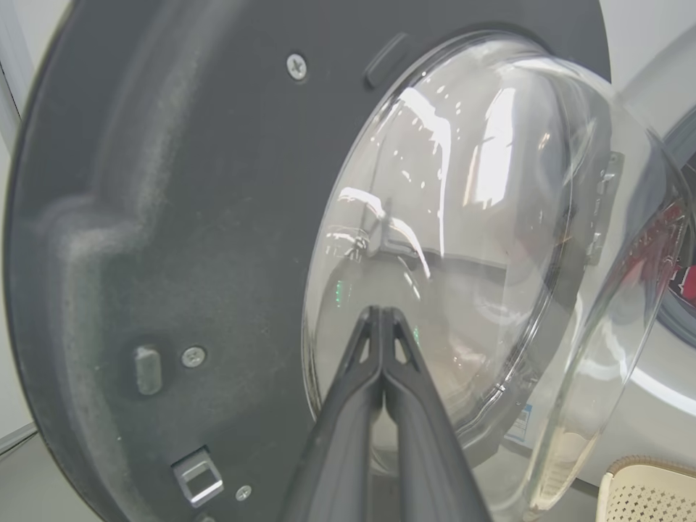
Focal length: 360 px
The spot at pixel (661,352) sits 14.9 in from the camera.
The distance of the spot at pixel (684,105) from the spot at pixel (605,467) is about 18.0 in.
Looking at the spot at pixel (684,105) and the spot at pixel (672,449), the one further back is the spot at pixel (672,449).
Depth-wise, of the spot at pixel (591,470) and the spot at pixel (678,440), the nearer is the spot at pixel (678,440).
In camera coordinates, the spot at pixel (636,441) has a depth of 16.4 in.
From the viewpoint of this photo, the spot at pixel (605,467) is 17.9 in away.
